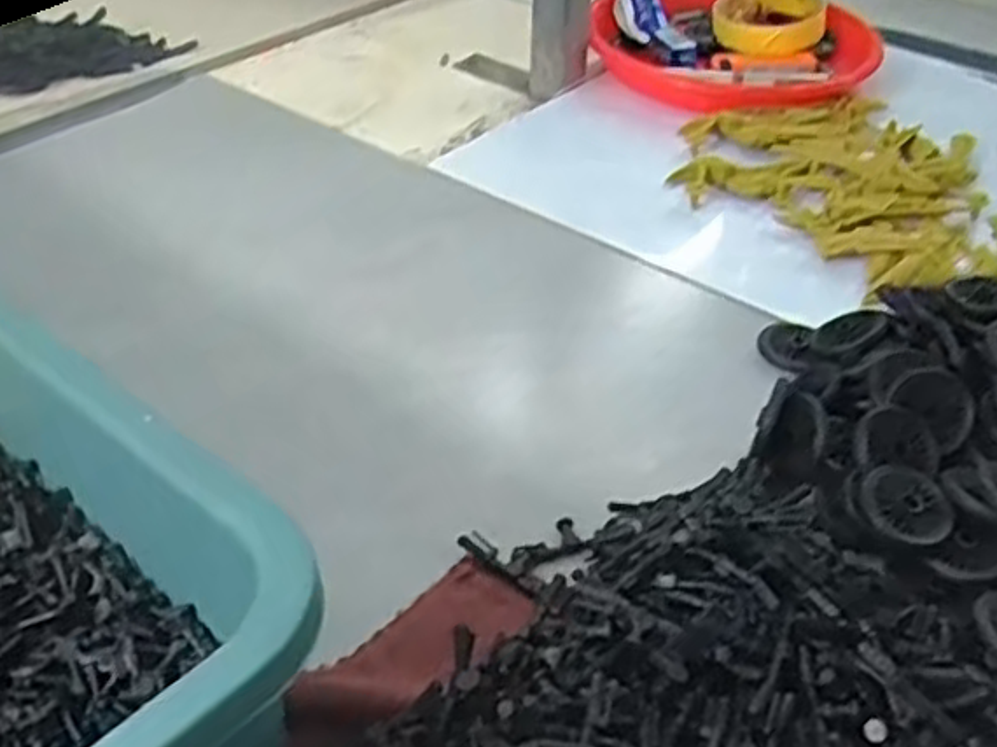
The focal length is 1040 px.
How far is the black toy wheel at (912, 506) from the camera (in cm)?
41.5
